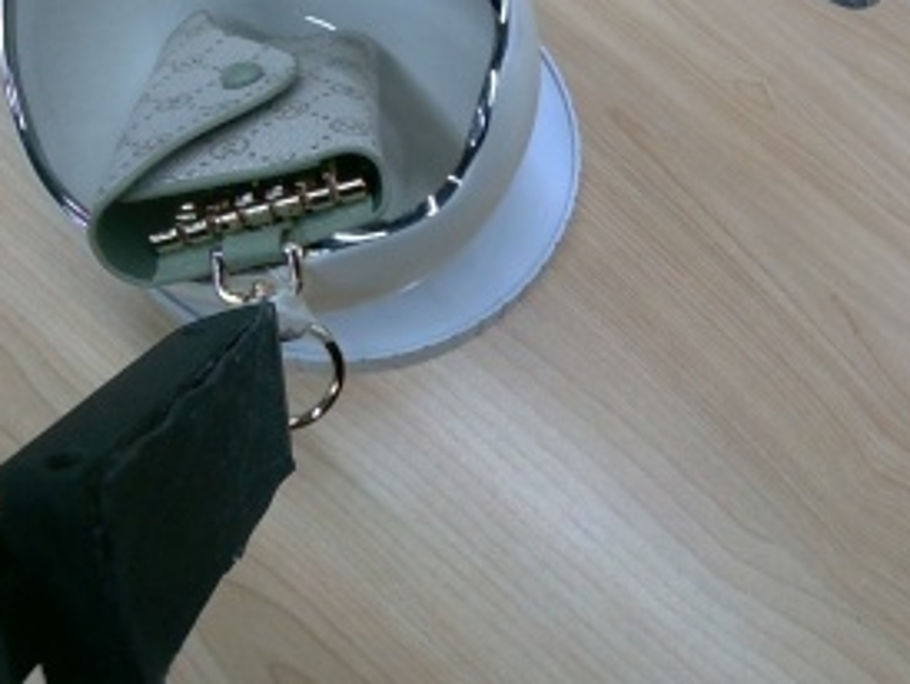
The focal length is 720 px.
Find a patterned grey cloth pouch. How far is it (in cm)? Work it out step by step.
Location: (247, 157)
Edges: (113, 155), (377, 130)
Size in the image = √((377 - 113)² + (155 - 130)²) = 265 px
True size ≈ 5.8 cm
Depth = focal length · true size / size in the image = 720 · 5.8 / 265 = 15.8 cm
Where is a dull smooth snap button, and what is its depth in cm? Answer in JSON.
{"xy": [240, 74], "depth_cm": 17.8}
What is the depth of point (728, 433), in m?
0.256
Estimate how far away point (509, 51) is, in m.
0.168
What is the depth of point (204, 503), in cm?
7.0
